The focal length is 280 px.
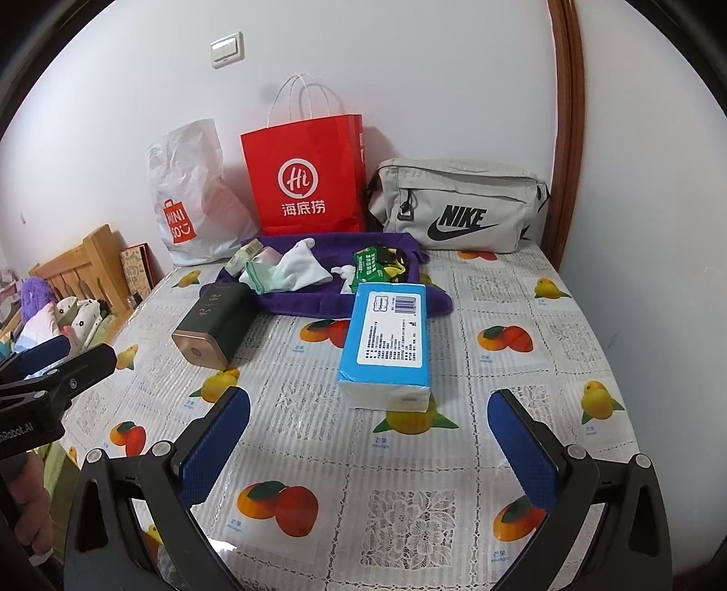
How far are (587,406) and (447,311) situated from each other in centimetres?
24.5

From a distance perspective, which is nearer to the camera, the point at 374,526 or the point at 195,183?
the point at 374,526

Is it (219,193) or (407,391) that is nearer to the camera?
(407,391)

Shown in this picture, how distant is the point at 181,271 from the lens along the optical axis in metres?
0.579

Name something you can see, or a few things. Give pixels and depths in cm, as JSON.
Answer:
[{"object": "dark green tin", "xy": [213, 323], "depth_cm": 32.4}, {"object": "purple towel", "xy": [314, 299], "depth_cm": 39.8}, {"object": "green snack packet", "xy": [374, 268], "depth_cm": 42.9}, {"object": "blue tissue pack", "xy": [389, 336], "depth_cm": 29.5}]

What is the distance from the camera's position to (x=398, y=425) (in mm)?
275

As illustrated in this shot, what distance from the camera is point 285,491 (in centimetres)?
22.0

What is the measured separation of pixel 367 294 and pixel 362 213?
0.283m

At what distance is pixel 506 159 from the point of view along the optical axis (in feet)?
1.781

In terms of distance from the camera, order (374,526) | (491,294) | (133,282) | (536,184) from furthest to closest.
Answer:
(133,282) → (536,184) → (491,294) → (374,526)

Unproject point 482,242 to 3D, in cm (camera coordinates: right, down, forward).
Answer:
(22.7, -13.4, 52.1)

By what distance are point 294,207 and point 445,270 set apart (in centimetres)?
33.0

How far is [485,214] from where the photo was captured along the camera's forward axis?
489mm

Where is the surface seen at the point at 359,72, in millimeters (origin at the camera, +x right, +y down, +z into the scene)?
(-22, -515, 450)

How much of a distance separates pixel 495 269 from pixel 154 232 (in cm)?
100.7

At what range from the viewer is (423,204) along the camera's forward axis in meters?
0.505

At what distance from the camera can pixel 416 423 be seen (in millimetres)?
275

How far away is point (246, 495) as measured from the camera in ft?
0.702
